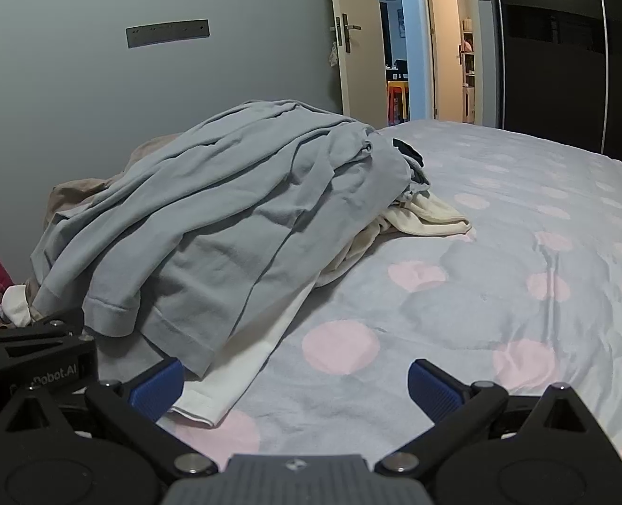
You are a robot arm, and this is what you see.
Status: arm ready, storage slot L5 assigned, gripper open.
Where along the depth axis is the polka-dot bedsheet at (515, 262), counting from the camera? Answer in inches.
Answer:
16.6 inches.
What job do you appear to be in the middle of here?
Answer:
I seem to be handling or sorting a pile of clothes.
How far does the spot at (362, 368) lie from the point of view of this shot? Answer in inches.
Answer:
11.6 inches.
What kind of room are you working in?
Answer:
A bedroom
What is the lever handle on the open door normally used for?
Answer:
It is used to unlatch the door so it can be opened or closed.
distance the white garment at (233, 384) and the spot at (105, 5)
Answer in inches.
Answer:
62.0 inches.
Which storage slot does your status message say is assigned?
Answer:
Slot L5
